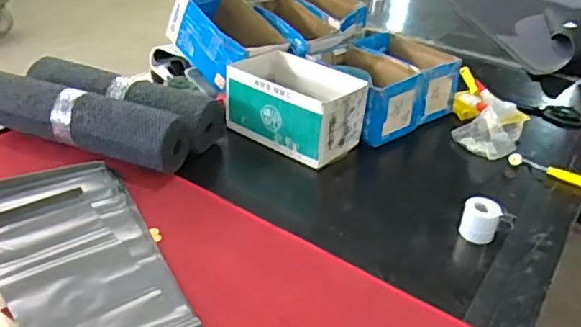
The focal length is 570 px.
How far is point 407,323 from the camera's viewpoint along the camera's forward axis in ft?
2.808

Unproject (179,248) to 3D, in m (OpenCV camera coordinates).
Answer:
(-0.189, 0.144, 0.967)

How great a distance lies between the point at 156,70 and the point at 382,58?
1.934ft

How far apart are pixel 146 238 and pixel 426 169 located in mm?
662

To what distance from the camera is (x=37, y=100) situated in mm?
1138

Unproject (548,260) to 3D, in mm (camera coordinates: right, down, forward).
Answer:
(458, 172, 1007)

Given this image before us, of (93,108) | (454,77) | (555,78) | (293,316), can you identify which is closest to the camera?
(293,316)

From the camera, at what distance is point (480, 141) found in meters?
1.298

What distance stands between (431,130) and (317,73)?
1.085 ft

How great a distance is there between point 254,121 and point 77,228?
1.456 ft

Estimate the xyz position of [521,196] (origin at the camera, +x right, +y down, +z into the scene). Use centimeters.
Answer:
(47.6, 6.9, 116.9)

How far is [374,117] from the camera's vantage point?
126.1cm

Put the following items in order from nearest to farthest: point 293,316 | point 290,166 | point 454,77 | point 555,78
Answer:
1. point 293,316
2. point 290,166
3. point 454,77
4. point 555,78

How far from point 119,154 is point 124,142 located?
0.124 feet

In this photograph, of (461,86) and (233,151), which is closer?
(233,151)

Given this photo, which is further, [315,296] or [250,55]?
[250,55]

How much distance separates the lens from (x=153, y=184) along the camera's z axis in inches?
43.71

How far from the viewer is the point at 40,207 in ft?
3.307

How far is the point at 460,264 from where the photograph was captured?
3.588 feet

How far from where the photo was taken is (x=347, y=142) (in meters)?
1.272

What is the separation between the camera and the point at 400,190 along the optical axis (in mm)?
1225

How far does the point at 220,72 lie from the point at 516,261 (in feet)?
2.476

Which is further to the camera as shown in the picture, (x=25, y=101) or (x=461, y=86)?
(x=461, y=86)
